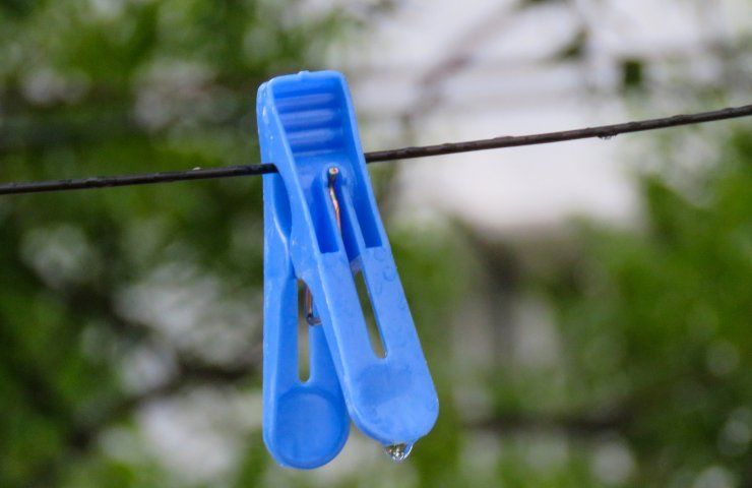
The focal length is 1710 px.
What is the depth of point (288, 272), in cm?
34.9
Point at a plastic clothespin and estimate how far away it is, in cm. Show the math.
Location: (327, 266)
Edges: (303, 74), (339, 449)
Size in pixels = sqrt((339 - 303)^2 + (449 - 74)^2) = 377 px
Real size ≈ 7.6 cm
Depth = focal length * real size / size in pixels = 1710 * 7.6 / 377 = 34.5 cm
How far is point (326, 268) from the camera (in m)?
0.334
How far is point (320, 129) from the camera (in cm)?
35.4
